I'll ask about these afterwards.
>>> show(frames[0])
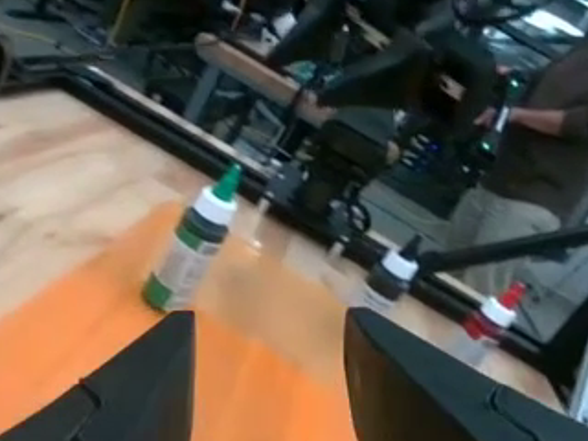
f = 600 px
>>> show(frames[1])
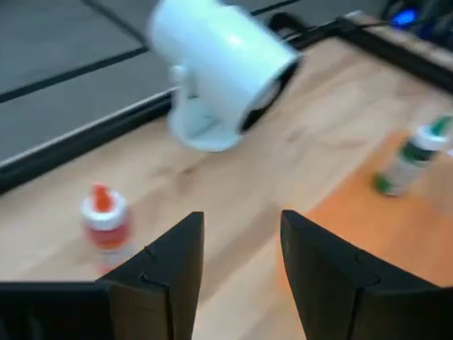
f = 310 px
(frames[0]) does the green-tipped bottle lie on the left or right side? left
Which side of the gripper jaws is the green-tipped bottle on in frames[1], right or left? right
